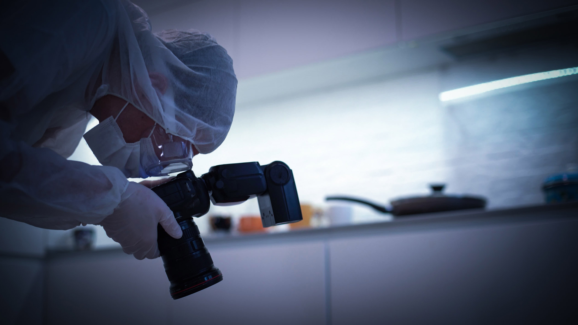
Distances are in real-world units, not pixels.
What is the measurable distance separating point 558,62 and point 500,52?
21 centimetres

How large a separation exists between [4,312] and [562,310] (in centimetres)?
188

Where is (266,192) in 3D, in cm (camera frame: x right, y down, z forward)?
(-4, 5, 70)

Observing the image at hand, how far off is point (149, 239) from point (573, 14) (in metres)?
1.54

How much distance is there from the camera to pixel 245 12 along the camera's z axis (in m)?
1.29

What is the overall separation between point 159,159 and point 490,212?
0.97 meters

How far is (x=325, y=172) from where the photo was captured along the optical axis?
2047 mm

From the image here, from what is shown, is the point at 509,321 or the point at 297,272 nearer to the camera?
the point at 509,321

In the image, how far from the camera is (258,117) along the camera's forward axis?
86.0 inches

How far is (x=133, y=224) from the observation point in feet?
2.12

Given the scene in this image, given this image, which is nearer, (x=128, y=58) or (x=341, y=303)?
(x=128, y=58)

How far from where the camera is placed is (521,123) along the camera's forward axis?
5.49 ft

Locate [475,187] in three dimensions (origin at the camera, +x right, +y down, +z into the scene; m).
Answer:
(0.75, 0.10, 1.73)

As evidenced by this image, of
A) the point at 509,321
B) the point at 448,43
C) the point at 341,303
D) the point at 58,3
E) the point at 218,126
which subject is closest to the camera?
the point at 58,3

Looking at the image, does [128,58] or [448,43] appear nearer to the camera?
[128,58]

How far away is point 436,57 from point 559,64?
17.6 inches

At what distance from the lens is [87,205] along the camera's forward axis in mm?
583

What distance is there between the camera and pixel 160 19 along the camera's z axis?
1.00 m

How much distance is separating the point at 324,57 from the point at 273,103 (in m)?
0.49

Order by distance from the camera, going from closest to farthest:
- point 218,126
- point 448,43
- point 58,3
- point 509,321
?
point 58,3, point 218,126, point 509,321, point 448,43

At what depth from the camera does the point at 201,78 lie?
71cm

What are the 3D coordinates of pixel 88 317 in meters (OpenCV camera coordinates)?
(-0.81, 0.63, 1.74)

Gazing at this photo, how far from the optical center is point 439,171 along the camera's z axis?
1.81 metres
